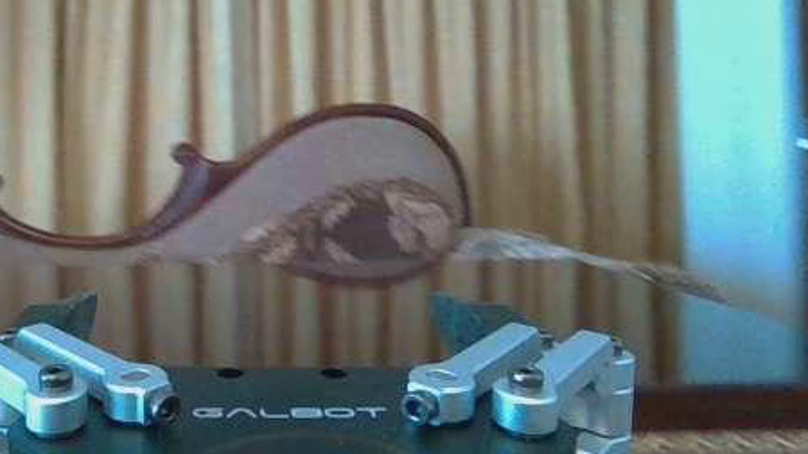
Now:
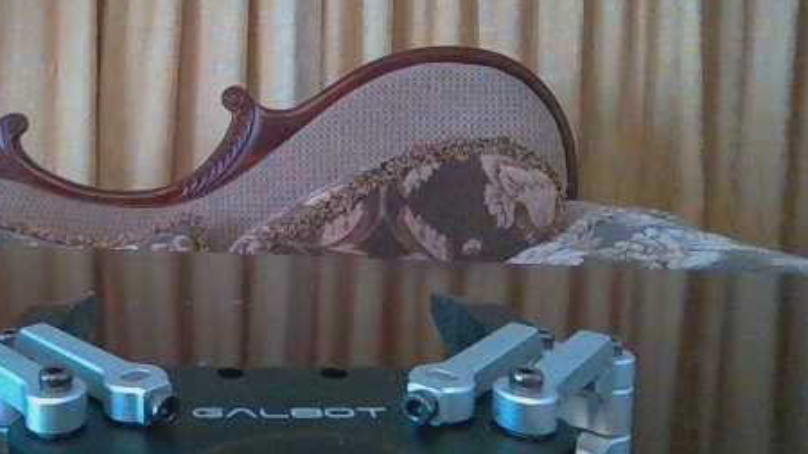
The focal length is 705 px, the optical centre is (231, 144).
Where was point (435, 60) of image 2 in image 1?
[350, 115]
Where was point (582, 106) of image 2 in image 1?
[477, 148]
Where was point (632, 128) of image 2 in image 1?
[523, 164]
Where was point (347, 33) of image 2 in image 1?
[277, 92]
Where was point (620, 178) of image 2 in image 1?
[512, 207]
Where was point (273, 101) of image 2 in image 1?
[216, 154]
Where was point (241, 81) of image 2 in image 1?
[187, 137]
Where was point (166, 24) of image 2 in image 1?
[119, 88]
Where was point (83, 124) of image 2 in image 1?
[47, 180]
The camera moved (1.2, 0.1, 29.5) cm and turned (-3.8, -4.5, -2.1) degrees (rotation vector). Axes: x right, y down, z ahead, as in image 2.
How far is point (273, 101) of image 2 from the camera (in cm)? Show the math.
Match in image 1: (216, 154)
Lens distortion: small
Corrected for the turn = (216, 154) rotated by (3.8, 4.5, 2.1) degrees = (272, 108)
Shift in y = 108 - 101 = 7 px, too small to triangulate
Estimated depth ≈ 218.8 cm
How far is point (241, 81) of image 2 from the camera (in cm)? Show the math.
Match in image 1: (187, 137)
Lens distortion: small
Corrected for the turn = (187, 137) rotated by (3.8, 4.5, 2.1) degrees = (244, 90)
Shift in y = 90 - 81 = 9 px, too small to triangulate
Estimated depth ≈ 218.8 cm
